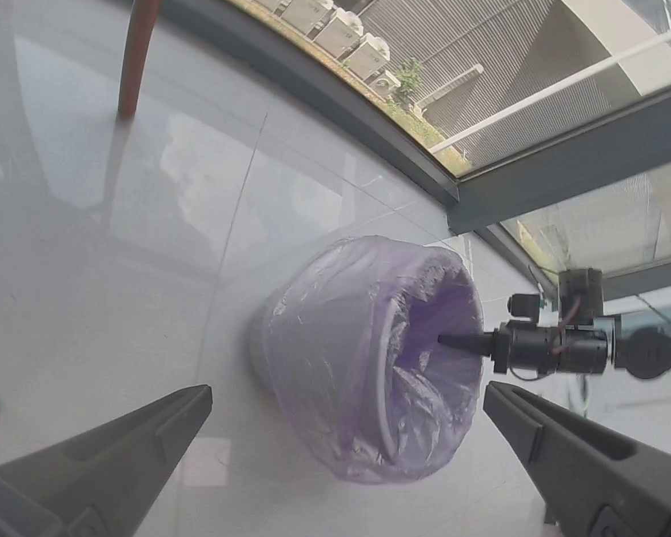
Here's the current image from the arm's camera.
In this photo, of the surface at x=161, y=278 and the surface at x=191, y=130, the more distant one is the surface at x=191, y=130.
The photo places the surface at x=306, y=171 at a depth of 21.3 inches.
The distance separating the surface at x=358, y=18 and the surface at x=610, y=250 is roughly 61.8 inches.
The distance from the surface at x=191, y=130 to the surface at x=219, y=412 is 15.9 inches.
Of the surface at x=362, y=219 and the surface at x=219, y=412, the one in front from the camera's view is the surface at x=219, y=412.
